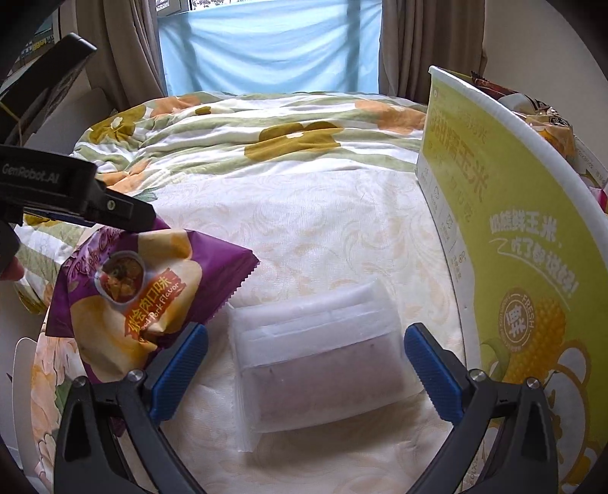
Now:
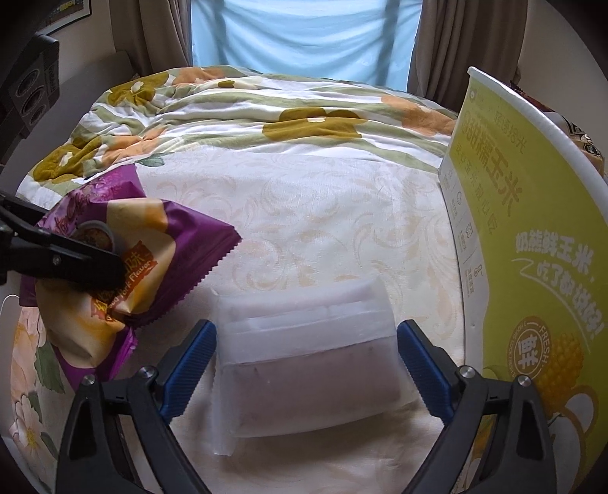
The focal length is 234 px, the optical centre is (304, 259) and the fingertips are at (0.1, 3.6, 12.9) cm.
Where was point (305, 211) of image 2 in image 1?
[296, 227]
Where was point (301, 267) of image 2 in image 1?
[299, 279]
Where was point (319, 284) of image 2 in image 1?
[317, 292]
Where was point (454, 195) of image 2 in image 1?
[432, 190]
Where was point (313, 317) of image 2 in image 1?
[319, 321]
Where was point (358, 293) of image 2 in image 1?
[358, 296]
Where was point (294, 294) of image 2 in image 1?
[299, 302]
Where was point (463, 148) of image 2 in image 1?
[433, 145]
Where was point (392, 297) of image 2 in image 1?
[390, 297]
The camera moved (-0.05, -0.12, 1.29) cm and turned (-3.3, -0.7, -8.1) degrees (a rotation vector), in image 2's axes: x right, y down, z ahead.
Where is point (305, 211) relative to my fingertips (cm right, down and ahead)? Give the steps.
In image 1: (296, 227)
Lens distortion: small
Without the rotation = (296, 227) rotated by (3.3, 0.7, 8.1) degrees = (304, 213)
Parallax in y = 213 - 211 = 2 px, too small to triangulate
Estimated depth ~ 14.7 cm
Right of the camera = (x - centre x) * depth / focal length = (305 - 304) * 14.7 / 234 = 0.1 cm
Down from the camera = (y - centre y) * depth / focal length = (211 - 259) * 14.7 / 234 = -3.0 cm
From the fingertips = (right, down, depth) - fingertips = (0.1, -3.0, 14.7) - (0.1, 3.6, 12.9) = (0.0, -6.6, 1.8) cm
Between the fingers? no
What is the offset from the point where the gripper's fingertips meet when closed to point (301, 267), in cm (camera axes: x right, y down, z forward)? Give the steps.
In image 1: (299, 279)
Lens distortion: small
Without the rotation = (299, 279) rotated by (3.3, 0.7, 8.1) degrees = (300, 265)
Parallax in y = 265 - 267 = -2 px, too small to triangulate
Estimated depth ~ 12.7 cm
Right of the camera = (x - centre x) * depth / focal length = (301 - 304) * 12.7 / 234 = -0.2 cm
Down from the camera = (y - centre y) * depth / focal length = (267 - 259) * 12.7 / 234 = 0.4 cm
From the fingertips = (right, down, depth) - fingertips = (-0.2, 0.4, 12.7) - (0.1, 3.6, 12.9) = (-0.3, -3.2, -0.2) cm
Between the fingers? no
